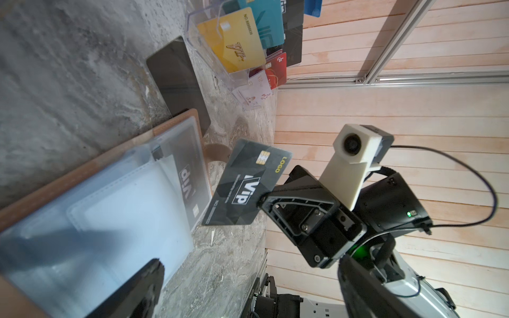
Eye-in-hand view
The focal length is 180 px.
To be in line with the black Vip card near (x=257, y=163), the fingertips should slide 0.008 metres right.
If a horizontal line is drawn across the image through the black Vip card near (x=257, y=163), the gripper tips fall below it.
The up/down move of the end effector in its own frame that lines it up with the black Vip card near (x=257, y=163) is 0.024 metres up.
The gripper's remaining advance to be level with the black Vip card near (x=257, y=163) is 0.065 metres.
